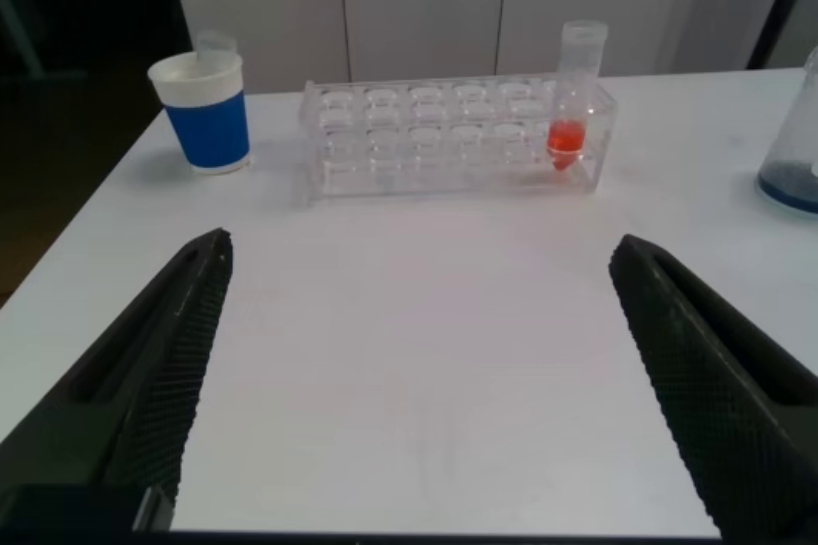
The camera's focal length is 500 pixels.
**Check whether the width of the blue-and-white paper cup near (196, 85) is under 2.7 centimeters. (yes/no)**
no

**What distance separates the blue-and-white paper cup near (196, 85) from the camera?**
Its depth is about 39.8 centimeters.

